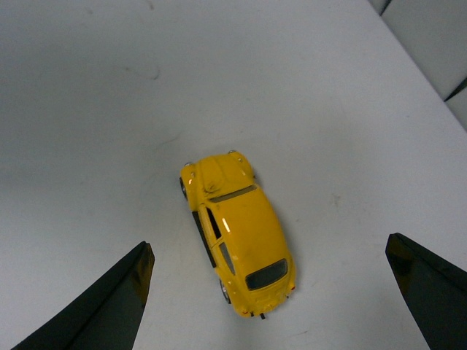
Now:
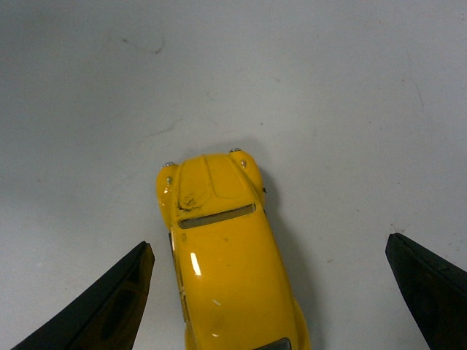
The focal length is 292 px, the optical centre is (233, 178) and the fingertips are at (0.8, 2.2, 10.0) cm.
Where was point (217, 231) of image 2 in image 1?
[238, 201]
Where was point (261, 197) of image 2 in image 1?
[254, 181]
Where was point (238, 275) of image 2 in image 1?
[255, 228]
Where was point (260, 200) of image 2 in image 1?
[254, 183]
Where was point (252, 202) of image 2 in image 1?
[251, 184]
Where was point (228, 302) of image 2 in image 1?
[251, 241]
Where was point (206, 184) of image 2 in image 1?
[220, 174]
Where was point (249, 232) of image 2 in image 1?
[256, 201]
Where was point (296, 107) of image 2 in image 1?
[263, 118]
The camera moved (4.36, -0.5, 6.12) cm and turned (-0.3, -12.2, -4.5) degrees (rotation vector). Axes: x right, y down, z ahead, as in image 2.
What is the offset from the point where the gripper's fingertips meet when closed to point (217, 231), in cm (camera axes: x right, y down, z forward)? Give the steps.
Same point in image 1: (238, 201)
Lens distortion: small
With the camera's turn undone = (238, 201) rotated by (0.3, 12.2, 4.5) degrees = (299, 203)
Parallax in x = 299 - 217 = 82 px
Pixels from centre = 299 - 233 = 66 px
Depth = (focal length * move right - pixels from centre * move ahead) / parallax = (292 * 4.36 - 66 * 6.12) / 82 = (1273.12 - 403.92) / 82 = 869.2 / 82 = 10.6 cm
Right of the camera = (x - centre x) * depth / focal length = (217 - 233) * 10.6 / 292 = -0.6 cm
Down from the camera = (y - centre y) * depth / focal length = (231 - 178) * 10.6 / 292 = 1.9 cm
From the fingertips = (right, down, depth) - fingertips = (-0.6, 1.9, 10.6) - (0.8, 2.2, 10.0) = (-1.4, -0.3, 0.6) cm
Would closing now pinch that exact spot? maybe
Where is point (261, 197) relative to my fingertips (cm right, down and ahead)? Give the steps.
Same point in image 1: (254, 181)
Lens distortion: small
With the camera's turn undone = (254, 181) rotated by (0.3, 12.2, 4.5) degrees = (318, 184)
Parallax in x = 318 - 261 = 57 px
Pixels from centre = 318 - 233 = 85 px
Depth = (focal length * move right - pixels from centre * move ahead) / parallax = (292 * 4.36 - 85 * 6.12) / 57 = (1273.12 - 520.2) / 57 = 752.92 / 57 = 13.2 cm
Right of the camera = (x - centre x) * depth / focal length = (261 - 233) * 13.2 / 292 = 1.3 cm
Down from the camera = (y - centre y) * depth / focal length = (197 - 178) * 13.2 / 292 = 0.9 cm
From the fingertips = (right, down, depth) - fingertips = (1.3, 0.9, 13.2) - (0.8, 2.2, 10.0) = (0.5, -1.3, 3.2) cm
Would closing now pinch that exact spot? no
